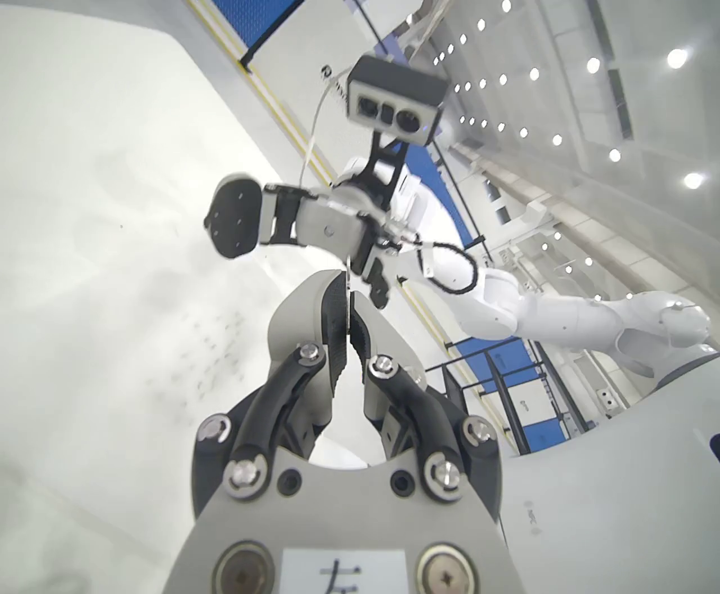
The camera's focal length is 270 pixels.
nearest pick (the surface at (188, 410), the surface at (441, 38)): surface at (188, 410)
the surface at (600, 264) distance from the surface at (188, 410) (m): 7.04
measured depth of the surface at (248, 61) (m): 2.42
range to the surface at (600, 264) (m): 5.05
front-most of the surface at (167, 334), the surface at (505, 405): surface at (167, 334)
